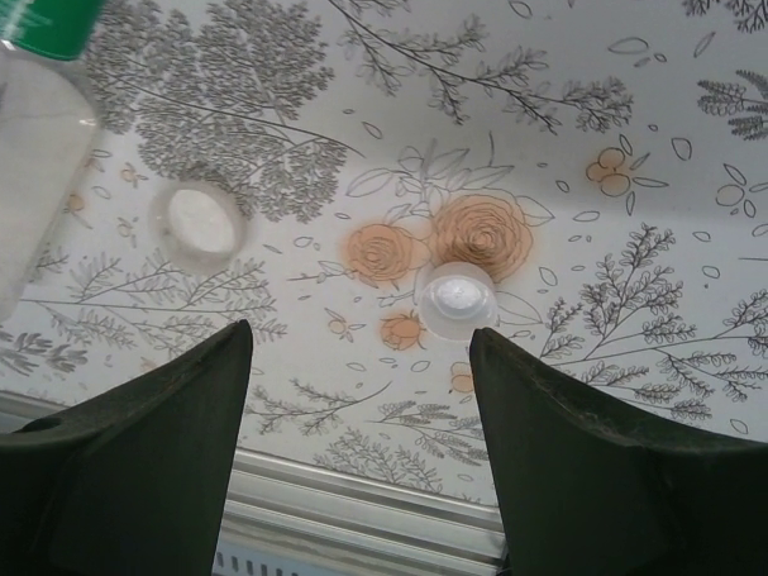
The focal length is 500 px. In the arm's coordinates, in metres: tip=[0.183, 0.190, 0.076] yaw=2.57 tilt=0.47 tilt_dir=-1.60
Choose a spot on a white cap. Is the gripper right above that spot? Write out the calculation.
White cap: at (457, 300)
Going straight down, the gripper lands at: (401, 247)
Error right in the image ≈ 0.025 m
Error up in the image ≈ -0.015 m
Image right, in the arm's axes = (cos(yaw), sin(yaw)) = (cos(2.57), sin(2.57)) = (-0.841, 0.541)
Image up, in the arm's axes = (-sin(yaw), cos(yaw)) = (-0.541, -0.841)
Move = error right × image right + error up × image up = 0.025 × (-0.841, 0.541) + (-0.015) × (-0.541, -0.841) = (-0.013, 0.026) m
New position = tip + move = (0.183, 0.190) + (-0.013, 0.026) = (0.170, 0.216) m
Distance to move = √((-0.013)² + 0.026²) = 0.029 m
Lined up (within 0.02 m)? 0.029 ≥ 0.02, so no
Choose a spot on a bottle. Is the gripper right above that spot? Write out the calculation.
Bottle: at (27, 117)
Going straight down, the gripper lands at: (401, 247)
Error right in the image ≈ -0.169 m
Error up in the image ≈ 0.046 m
Image right, in the arm's axes = (cos(yaw), sin(yaw)) = (cos(2.57), sin(2.57)) = (-0.841, 0.541)
Image up, in the arm's axes = (-sin(yaw), cos(yaw)) = (-0.541, -0.841)
Move = error right × image right + error up × image up = -0.169 × (-0.841, 0.541) + 0.046 × (-0.541, -0.841) = (0.117, -0.130) m
New position = tip + move = (0.183, 0.190) + (0.117, -0.130) = (0.300, 0.060) m
Distance to move = √(0.117² + (-0.130)²) = 0.175 m
Lined up (within 0.02 m)? 0.175 ≥ 0.02, so no
